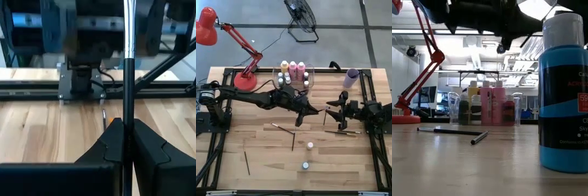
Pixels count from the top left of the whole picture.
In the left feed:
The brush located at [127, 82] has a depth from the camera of 10 cm.
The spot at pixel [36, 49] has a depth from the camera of 18 cm.
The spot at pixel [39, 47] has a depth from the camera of 18 cm.
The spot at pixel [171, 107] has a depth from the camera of 49 cm.
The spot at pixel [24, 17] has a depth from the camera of 17 cm.
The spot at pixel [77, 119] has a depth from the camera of 43 cm.
